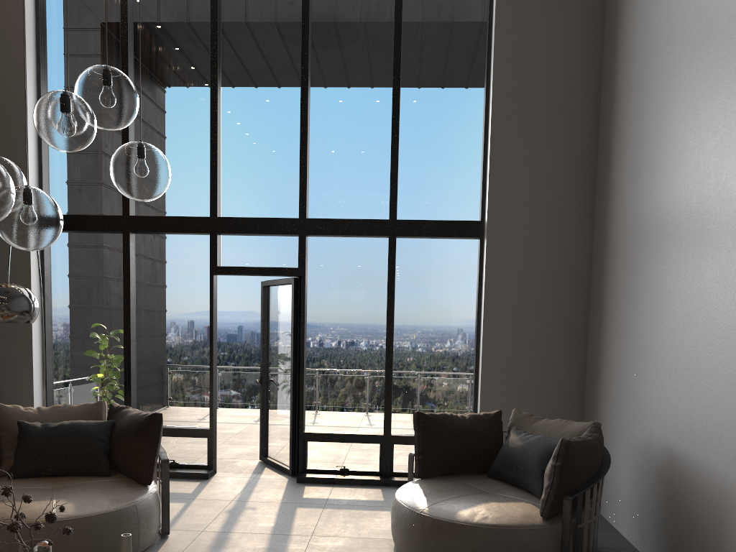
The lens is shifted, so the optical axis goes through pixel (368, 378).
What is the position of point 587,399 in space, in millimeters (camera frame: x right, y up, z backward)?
(1993, -189, -5710)

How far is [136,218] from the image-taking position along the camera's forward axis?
605 cm

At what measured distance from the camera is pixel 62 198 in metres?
6.18

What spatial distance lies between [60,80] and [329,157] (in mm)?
2723

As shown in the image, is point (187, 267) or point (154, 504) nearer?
point (154, 504)

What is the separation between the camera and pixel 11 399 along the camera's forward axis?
6103mm

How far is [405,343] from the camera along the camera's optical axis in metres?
6.11

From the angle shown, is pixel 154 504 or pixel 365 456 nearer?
pixel 154 504

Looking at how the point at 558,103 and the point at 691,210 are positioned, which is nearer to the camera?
the point at 691,210

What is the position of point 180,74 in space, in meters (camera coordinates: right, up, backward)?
(-1.80, 2.91, -6.01)

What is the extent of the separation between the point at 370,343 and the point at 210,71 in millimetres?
2959

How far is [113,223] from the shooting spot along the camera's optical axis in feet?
19.9

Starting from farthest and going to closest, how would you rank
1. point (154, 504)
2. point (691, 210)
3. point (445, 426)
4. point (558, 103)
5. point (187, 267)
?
point (187, 267) → point (558, 103) → point (445, 426) → point (154, 504) → point (691, 210)

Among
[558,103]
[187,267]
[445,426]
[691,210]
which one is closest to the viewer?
[691,210]

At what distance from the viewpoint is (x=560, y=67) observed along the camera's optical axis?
556 cm

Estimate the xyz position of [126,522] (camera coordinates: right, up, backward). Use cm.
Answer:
(-150, -90, -392)

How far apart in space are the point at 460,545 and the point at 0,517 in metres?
2.67

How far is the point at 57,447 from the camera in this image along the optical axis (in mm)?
4392

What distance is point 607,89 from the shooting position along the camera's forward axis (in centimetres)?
538

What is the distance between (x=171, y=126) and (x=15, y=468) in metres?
3.55

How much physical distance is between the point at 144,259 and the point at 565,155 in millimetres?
4086

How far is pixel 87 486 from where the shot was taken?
4.18 m

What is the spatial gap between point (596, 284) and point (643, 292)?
113cm
